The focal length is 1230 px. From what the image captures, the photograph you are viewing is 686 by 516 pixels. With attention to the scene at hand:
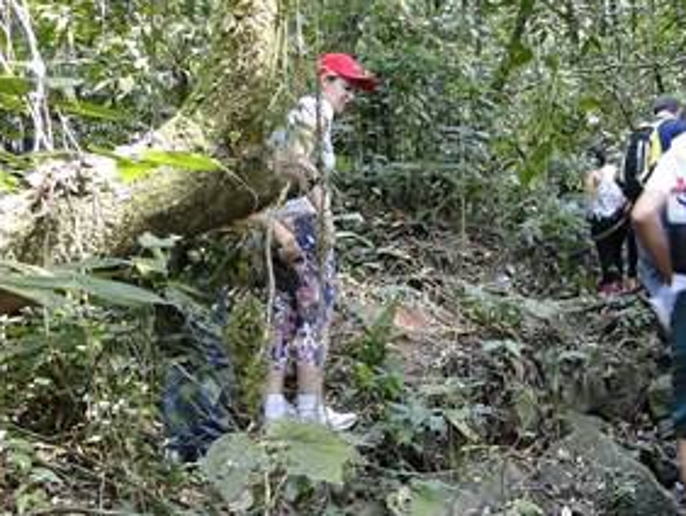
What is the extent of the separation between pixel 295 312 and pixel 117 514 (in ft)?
10.6

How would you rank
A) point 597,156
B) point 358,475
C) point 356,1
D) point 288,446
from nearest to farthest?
point 288,446
point 358,475
point 356,1
point 597,156

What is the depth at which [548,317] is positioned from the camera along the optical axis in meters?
8.03

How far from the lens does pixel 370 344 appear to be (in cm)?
681

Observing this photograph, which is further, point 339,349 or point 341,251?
point 341,251

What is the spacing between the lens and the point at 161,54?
209 inches

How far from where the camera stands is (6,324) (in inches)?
177

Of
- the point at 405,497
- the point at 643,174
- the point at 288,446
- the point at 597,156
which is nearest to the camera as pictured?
the point at 288,446

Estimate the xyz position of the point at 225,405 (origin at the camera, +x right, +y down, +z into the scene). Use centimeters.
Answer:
(-49, 61, 506)

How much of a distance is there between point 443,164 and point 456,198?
284 millimetres

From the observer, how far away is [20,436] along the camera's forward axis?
394 cm

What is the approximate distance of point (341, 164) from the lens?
9540mm

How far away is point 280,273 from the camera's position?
5.40 m

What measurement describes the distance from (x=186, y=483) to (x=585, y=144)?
8238 millimetres

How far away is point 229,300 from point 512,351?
104 inches

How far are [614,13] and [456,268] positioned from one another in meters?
4.65

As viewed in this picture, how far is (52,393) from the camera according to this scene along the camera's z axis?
4442 millimetres

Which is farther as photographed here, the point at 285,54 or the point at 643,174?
the point at 643,174

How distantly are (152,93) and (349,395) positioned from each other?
7.91 feet

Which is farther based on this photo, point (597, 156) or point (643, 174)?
point (597, 156)

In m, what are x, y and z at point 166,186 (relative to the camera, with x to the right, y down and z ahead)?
(-0.61, -0.24, 4.33)

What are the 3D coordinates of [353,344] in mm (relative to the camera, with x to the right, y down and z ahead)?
(64, 497, 7036)

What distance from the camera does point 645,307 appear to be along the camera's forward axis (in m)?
8.35
